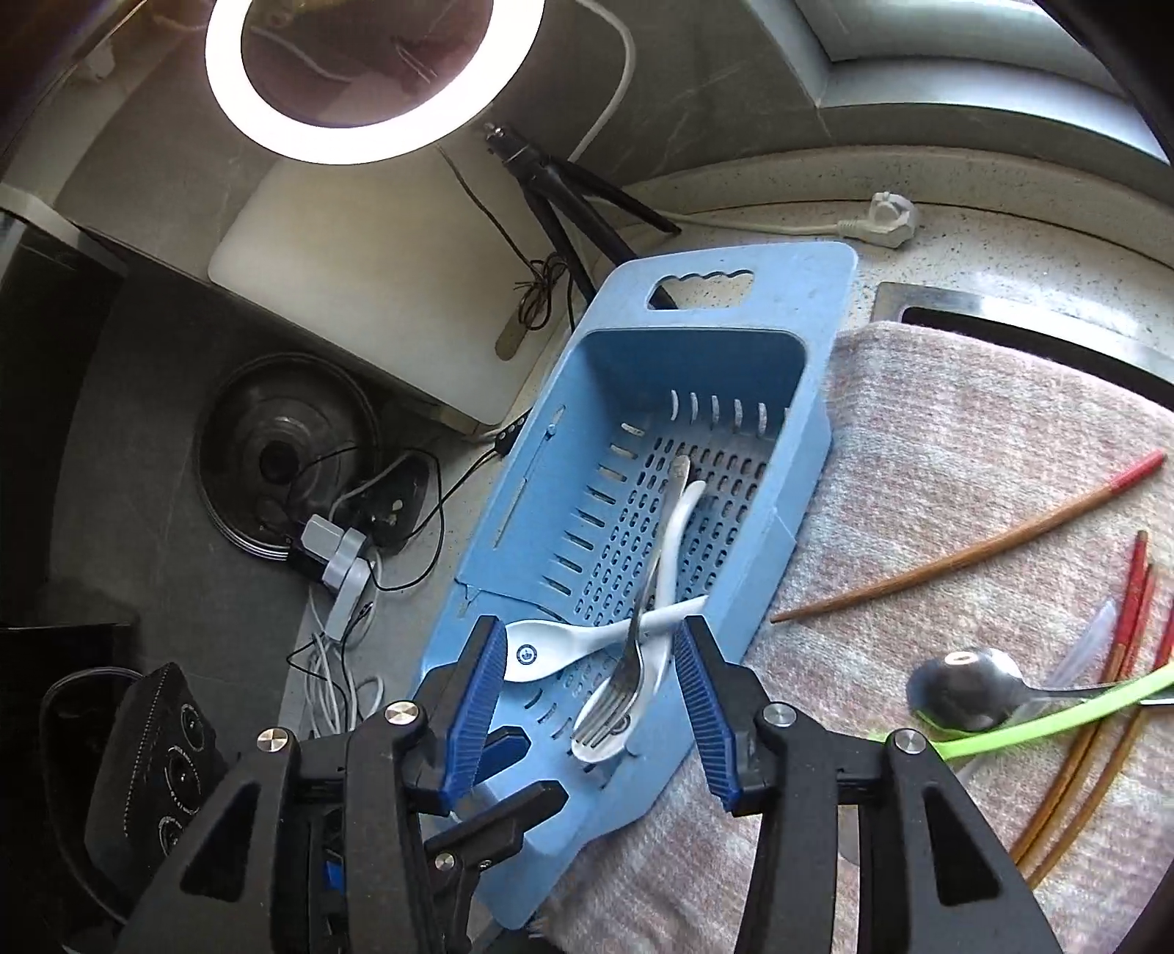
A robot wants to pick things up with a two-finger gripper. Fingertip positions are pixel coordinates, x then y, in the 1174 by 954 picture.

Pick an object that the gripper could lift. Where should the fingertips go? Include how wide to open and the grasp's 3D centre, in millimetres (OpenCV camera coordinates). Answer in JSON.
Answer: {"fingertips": [[824, 219], [930, 232]], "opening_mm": 87, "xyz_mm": [201, -202, 225]}

